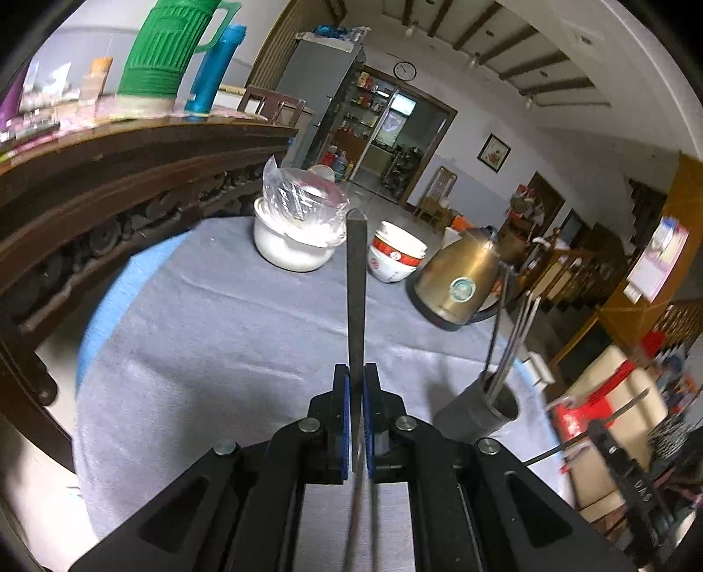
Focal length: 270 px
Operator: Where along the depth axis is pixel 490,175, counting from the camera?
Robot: 388.4 centimetres
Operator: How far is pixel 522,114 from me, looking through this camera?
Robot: 302.9 centimetres
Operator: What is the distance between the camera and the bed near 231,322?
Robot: no bed visible
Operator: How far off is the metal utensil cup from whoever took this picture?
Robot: 27.8 centimetres
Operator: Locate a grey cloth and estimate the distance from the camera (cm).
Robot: 219,335, 30.2 centimetres
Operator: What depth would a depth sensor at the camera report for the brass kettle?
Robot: 50.5 centimetres
